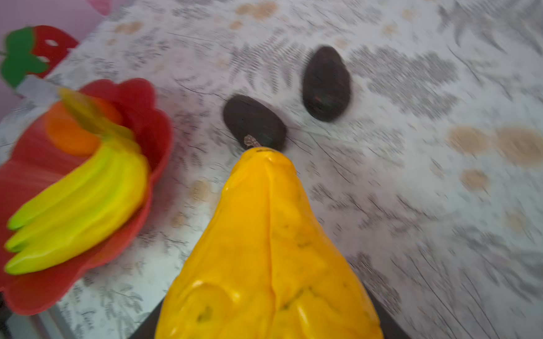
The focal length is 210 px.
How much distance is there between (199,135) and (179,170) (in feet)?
0.16

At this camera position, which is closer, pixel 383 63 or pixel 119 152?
pixel 119 152

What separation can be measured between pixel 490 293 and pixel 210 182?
0.856ft

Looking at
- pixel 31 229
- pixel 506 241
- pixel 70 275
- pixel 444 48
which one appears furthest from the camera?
pixel 444 48

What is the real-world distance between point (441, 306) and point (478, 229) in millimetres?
67

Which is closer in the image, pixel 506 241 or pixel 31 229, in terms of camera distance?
pixel 506 241

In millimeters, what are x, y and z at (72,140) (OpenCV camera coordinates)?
(-242, -33, 250)

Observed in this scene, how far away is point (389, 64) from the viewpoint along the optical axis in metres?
0.25

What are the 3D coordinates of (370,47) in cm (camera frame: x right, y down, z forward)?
(13.0, -15.0, 26.7)

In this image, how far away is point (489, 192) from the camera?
0.18 meters

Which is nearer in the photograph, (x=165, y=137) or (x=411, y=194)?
(x=411, y=194)

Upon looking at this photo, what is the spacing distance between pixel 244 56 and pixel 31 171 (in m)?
0.33

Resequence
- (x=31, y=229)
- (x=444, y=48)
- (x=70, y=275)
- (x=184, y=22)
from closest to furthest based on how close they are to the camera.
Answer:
1. (x=70, y=275)
2. (x=31, y=229)
3. (x=444, y=48)
4. (x=184, y=22)

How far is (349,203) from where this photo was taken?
206 millimetres

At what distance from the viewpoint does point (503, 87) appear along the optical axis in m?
0.21

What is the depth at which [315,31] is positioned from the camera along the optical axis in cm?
29.9

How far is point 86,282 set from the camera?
235mm

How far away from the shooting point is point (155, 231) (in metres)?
0.24

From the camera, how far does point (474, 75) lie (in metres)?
0.22

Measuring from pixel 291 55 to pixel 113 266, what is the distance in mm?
330

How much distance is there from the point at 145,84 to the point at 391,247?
0.32 metres

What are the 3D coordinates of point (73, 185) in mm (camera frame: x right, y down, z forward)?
(-230, 17, 242)

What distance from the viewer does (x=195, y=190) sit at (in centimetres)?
24.7
